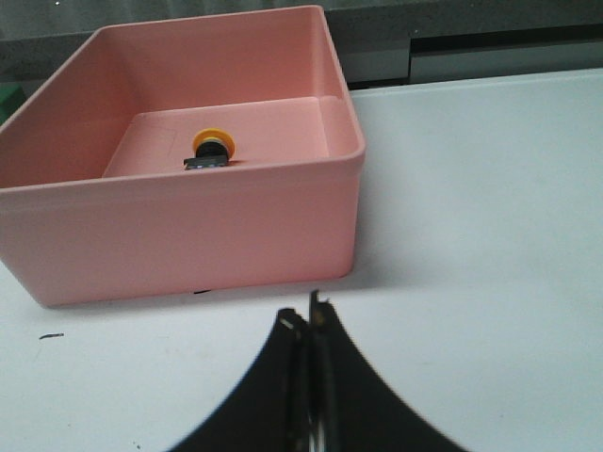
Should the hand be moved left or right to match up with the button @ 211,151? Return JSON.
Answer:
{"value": "left"}
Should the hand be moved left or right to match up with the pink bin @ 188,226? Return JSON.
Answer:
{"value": "left"}
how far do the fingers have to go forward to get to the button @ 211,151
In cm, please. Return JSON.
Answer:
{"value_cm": 30.1}
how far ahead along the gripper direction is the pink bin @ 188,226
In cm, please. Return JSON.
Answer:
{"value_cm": 15.7}
